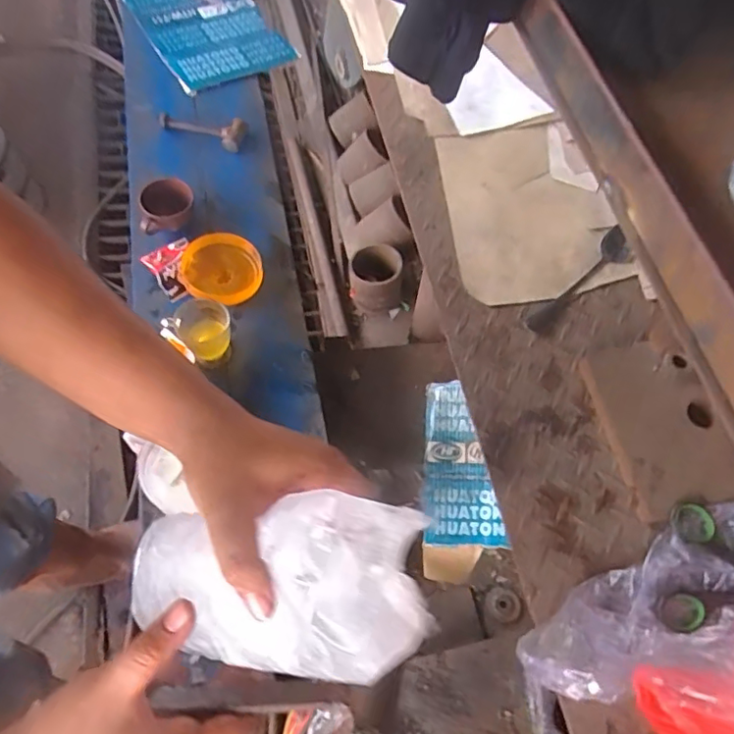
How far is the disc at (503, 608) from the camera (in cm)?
123.1
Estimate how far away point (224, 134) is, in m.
1.073
